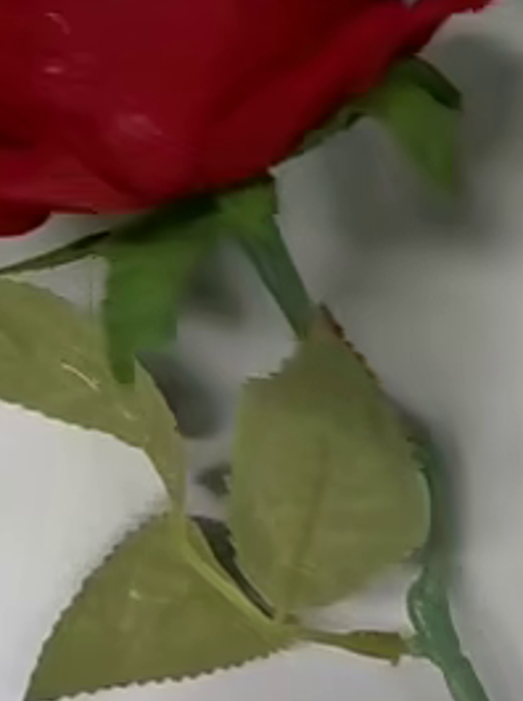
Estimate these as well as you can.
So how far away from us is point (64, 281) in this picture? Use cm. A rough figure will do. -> The depth is 19 cm.
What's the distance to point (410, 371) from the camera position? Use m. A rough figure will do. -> Its depth is about 0.18 m.
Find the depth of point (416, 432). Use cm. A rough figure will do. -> Roughly 18 cm from the viewpoint.
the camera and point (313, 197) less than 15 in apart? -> yes
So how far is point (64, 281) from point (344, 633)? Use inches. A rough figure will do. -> ~3 in
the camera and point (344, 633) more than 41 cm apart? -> no
